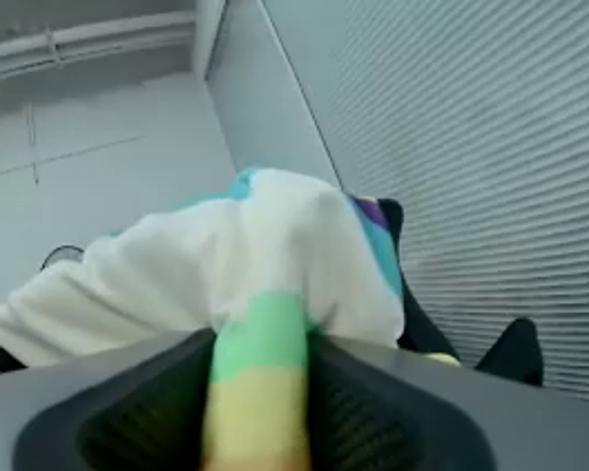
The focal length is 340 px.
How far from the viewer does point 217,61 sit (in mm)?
1854

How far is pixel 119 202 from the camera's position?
6.685 ft

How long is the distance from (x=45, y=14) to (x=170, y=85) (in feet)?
3.720

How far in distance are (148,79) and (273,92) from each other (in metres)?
1.364

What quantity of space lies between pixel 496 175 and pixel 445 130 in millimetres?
158

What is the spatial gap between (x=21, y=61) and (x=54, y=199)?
940mm

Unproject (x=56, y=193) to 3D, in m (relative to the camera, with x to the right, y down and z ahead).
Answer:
(-1.571, -0.223, 1.930)

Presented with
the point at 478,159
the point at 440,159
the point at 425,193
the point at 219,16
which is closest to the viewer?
the point at 478,159

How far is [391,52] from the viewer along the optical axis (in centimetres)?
76.7

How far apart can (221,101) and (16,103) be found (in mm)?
1578

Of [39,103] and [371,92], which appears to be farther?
[39,103]

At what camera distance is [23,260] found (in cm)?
183.8

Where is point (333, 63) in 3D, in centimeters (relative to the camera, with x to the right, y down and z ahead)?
(13.2, -53.6, 97.2)

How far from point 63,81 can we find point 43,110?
27.2 cm

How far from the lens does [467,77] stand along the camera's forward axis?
0.627m

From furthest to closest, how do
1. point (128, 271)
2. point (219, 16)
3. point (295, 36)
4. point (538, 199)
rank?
point (219, 16) > point (295, 36) > point (538, 199) > point (128, 271)

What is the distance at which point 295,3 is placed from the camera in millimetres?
1006

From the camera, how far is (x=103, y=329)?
0.375 feet

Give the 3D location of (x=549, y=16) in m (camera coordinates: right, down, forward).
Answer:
(0.455, -0.348, 0.432)

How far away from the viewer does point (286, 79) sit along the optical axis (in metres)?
1.242

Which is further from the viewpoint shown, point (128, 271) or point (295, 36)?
point (295, 36)

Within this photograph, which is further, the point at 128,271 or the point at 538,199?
the point at 538,199

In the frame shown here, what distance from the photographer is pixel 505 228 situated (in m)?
0.696
